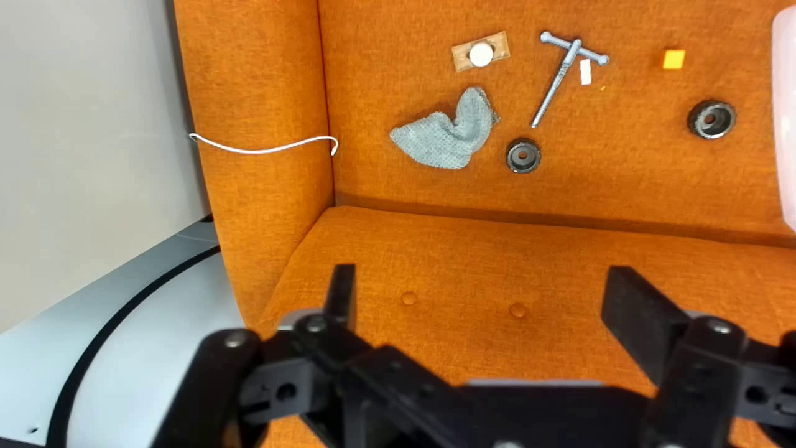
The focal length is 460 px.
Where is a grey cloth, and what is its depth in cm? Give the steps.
Pixel: (440, 142)
Endpoints: (412, 157), (493, 112)
Size in the image = sqrt((493 - 412)^2 + (157 - 112)^2) = 93 px
Real size ≈ 16.7 cm
Depth = focal length * real size / size in the image = 460 * 16.7 / 93 = 82.6 cm
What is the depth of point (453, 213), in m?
0.93
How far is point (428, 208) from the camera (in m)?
0.94
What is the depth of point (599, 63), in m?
0.74
